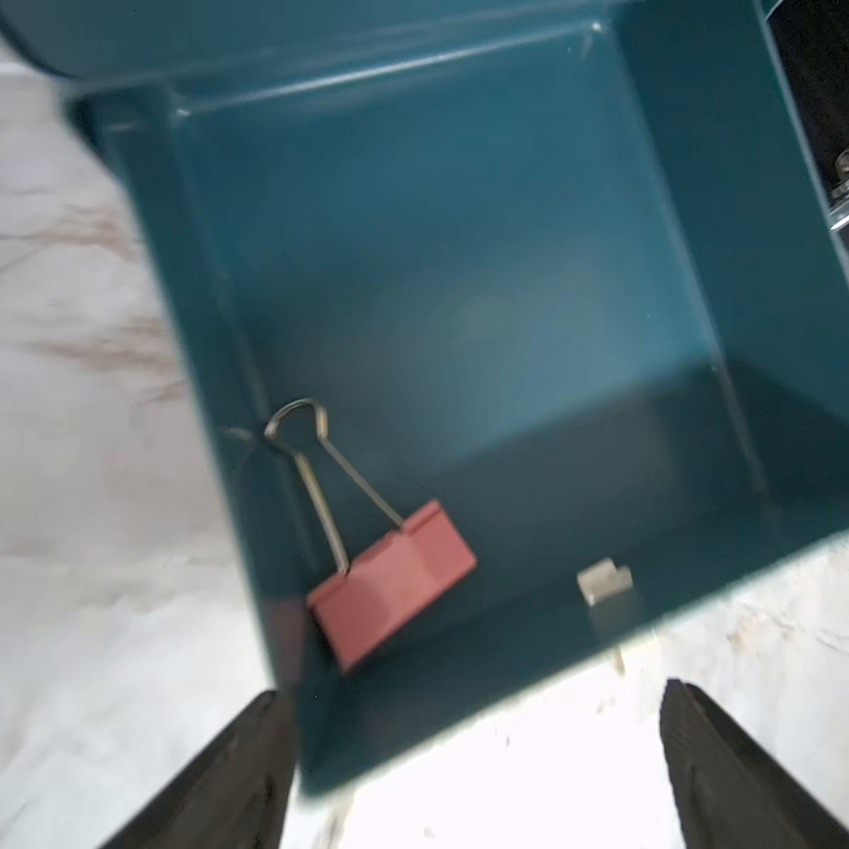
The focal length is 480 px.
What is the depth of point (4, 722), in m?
0.147
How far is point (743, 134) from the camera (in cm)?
14.9
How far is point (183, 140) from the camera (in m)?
0.164
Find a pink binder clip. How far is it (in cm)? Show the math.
Position in the image: (381, 588)
Endpoints: (263, 432), (414, 615)
Apparent span = sqrt((414 - 263)^2 + (615 - 432)^2) = 237 px
Real span ≈ 7.6 cm
Distance from the camera = focal length * real span / apparent span = 480 * 7.6 / 237 = 15.4 cm
